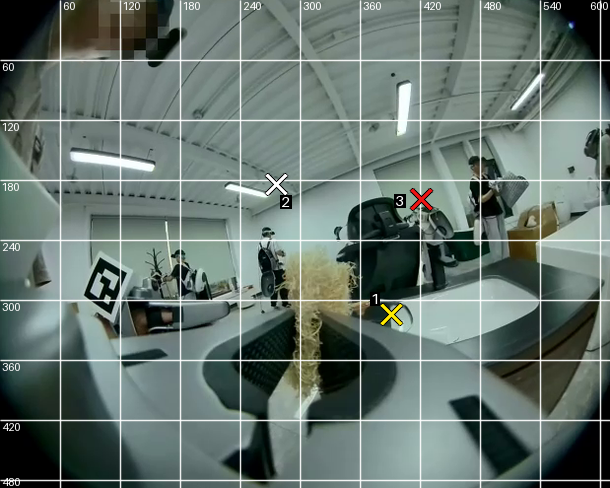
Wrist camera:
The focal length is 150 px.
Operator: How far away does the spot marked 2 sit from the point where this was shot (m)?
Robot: About 3.52 m.
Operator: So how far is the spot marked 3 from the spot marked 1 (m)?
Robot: About 3.77 m.
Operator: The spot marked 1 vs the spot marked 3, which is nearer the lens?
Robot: The spot marked 1.
